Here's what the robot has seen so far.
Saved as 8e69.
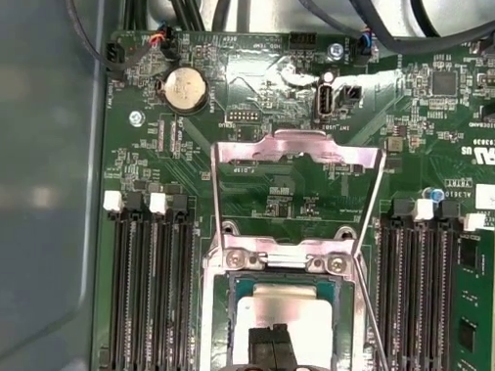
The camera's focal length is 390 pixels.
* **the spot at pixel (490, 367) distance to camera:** 14.6 centimetres
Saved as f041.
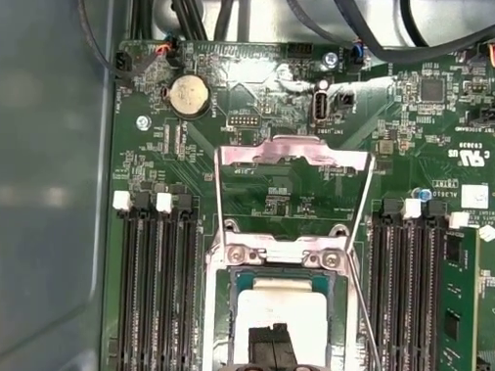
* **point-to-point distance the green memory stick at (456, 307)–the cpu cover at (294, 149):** 10.5 centimetres
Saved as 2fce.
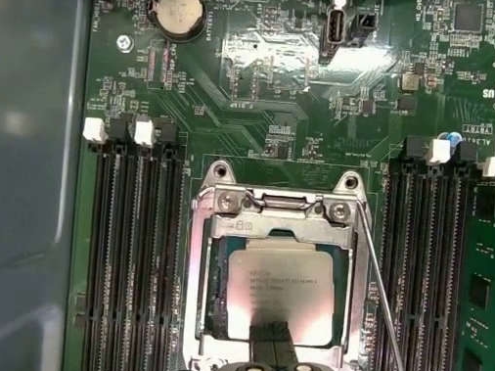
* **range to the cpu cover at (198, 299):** 16.6 centimetres
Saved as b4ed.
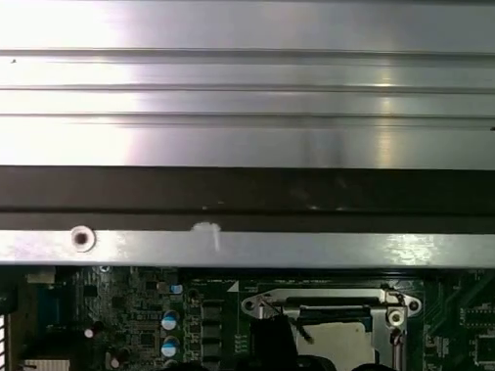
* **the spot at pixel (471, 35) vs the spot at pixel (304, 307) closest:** the spot at pixel (304, 307)
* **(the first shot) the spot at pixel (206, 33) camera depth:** 18.9 centimetres
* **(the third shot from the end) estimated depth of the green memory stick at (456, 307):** 17.1 centimetres
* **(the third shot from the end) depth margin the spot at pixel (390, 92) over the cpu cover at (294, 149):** 5.2 centimetres
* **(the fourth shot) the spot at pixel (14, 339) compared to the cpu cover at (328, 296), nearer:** the spot at pixel (14, 339)
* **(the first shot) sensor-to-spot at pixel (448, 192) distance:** 18.1 centimetres
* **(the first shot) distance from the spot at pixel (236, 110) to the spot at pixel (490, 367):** 14.9 centimetres
